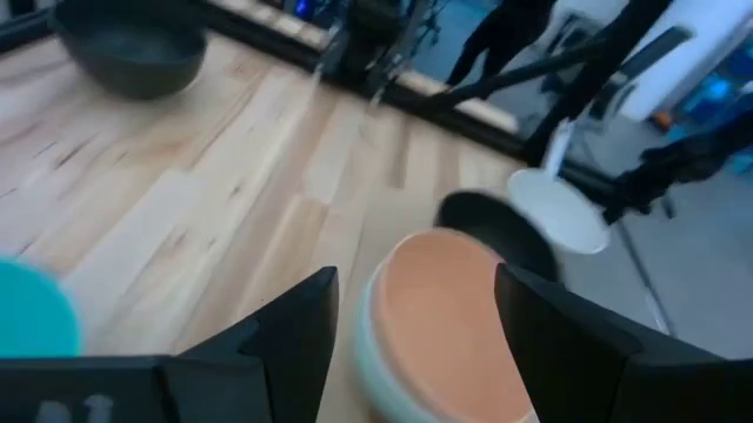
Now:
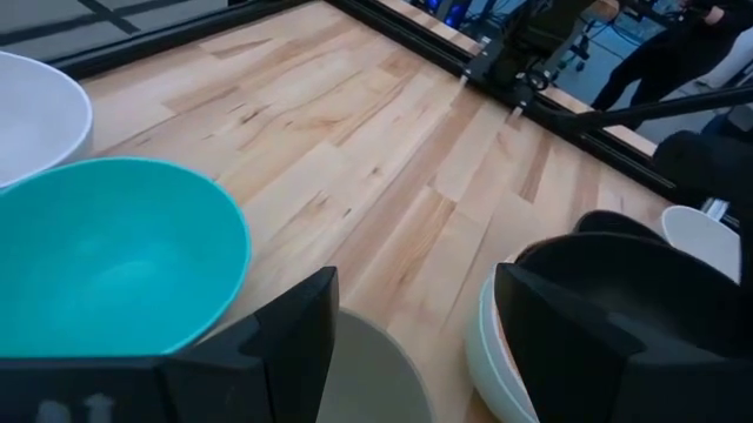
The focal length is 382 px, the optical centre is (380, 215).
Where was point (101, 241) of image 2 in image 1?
out of view
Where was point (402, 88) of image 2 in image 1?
[253, 94]
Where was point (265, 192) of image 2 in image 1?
[105, 243]
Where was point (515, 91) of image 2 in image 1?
[369, 80]
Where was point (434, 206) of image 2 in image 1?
[307, 213]
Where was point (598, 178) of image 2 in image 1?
[458, 152]
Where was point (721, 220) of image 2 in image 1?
[559, 170]
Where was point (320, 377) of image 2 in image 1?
on the gripper
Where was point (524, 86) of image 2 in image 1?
[376, 75]
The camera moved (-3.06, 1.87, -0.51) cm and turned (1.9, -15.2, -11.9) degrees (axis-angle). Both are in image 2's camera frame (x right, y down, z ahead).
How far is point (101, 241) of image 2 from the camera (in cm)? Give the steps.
Match in image 1: out of view, so can't triangulate
Depth ≈ 27.1 cm
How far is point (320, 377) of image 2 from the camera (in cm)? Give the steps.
Match in image 1: it moves with the camera, so can't triangulate
Depth ≈ 8.7 cm
